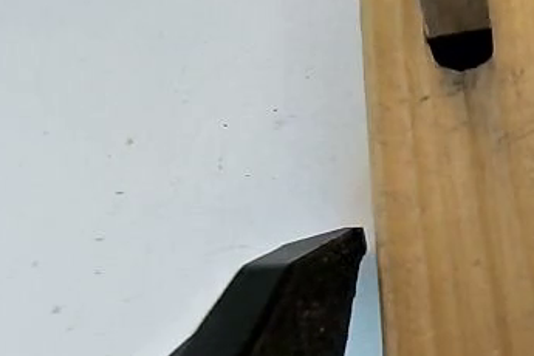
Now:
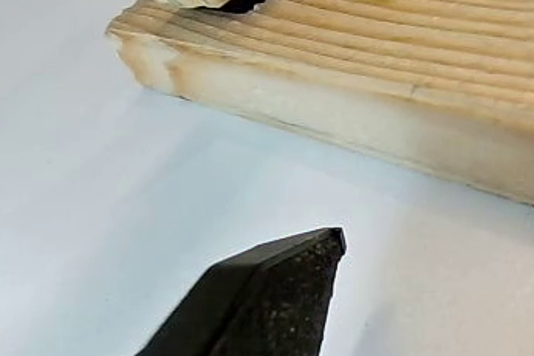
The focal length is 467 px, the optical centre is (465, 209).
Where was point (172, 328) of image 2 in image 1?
on the gripper
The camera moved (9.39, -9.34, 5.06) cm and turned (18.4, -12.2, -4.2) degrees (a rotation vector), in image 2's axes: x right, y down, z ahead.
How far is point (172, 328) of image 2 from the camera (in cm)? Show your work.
Match in image 1: it moves with the camera, so can't triangulate
Depth ≈ 6.1 cm
